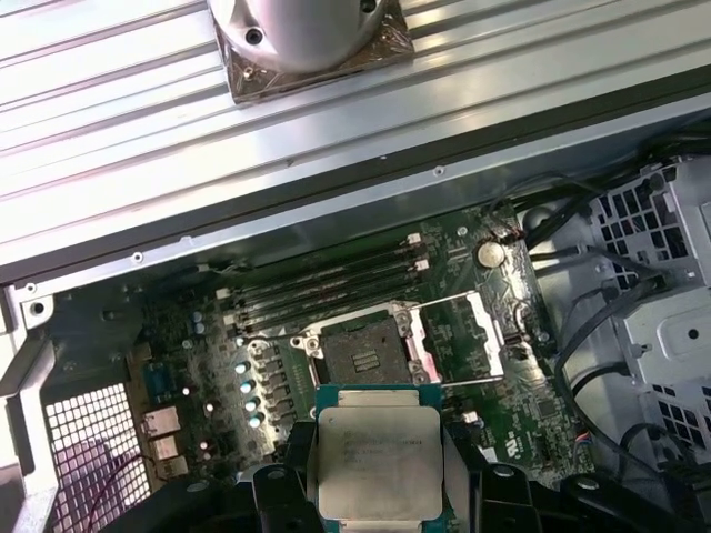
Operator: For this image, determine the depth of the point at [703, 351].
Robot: Roughly 25 cm
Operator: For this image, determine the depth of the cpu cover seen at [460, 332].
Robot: Roughly 34 cm
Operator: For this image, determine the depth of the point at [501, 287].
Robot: Roughly 34 cm
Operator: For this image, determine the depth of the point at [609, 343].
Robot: Roughly 34 cm
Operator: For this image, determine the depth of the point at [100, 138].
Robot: Roughly 37 cm
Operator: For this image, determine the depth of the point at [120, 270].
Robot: Roughly 19 cm
